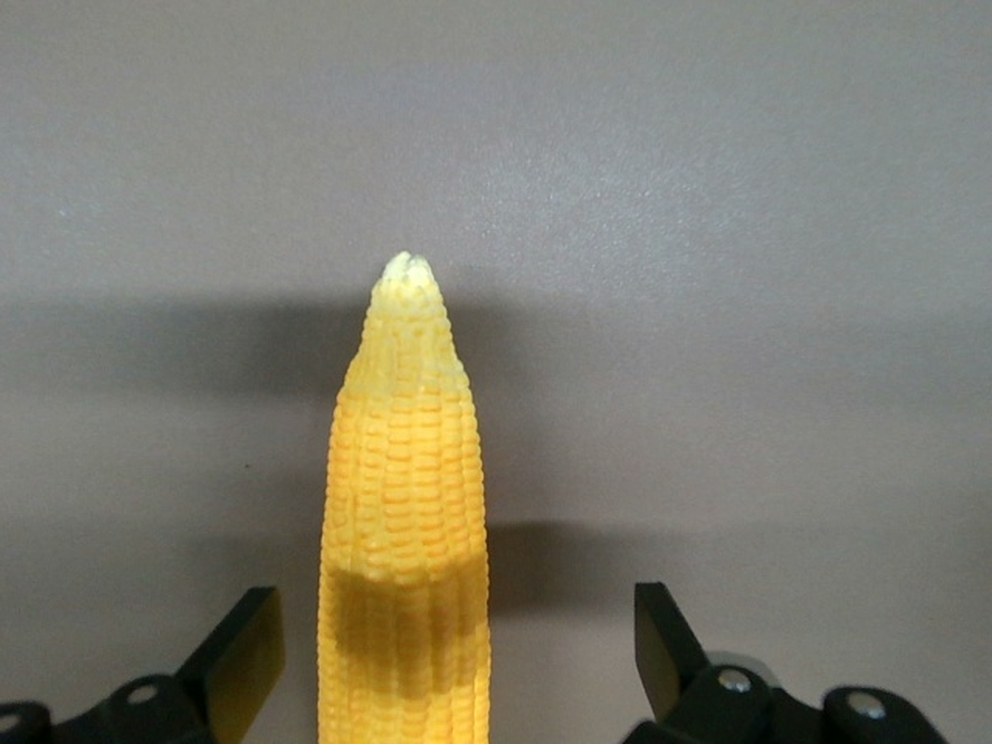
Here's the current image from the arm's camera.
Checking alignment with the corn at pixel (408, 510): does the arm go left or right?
left
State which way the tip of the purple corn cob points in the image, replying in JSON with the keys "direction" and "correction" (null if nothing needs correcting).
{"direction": "up", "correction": "The corn cob is yellow, not purple."}
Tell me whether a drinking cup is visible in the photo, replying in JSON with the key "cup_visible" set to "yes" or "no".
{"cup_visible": "no"}
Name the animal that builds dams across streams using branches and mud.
The beaver
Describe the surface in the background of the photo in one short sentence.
It is a plain, smooth grey surface with soft shadows across it.
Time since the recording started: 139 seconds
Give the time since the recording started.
139 seconds
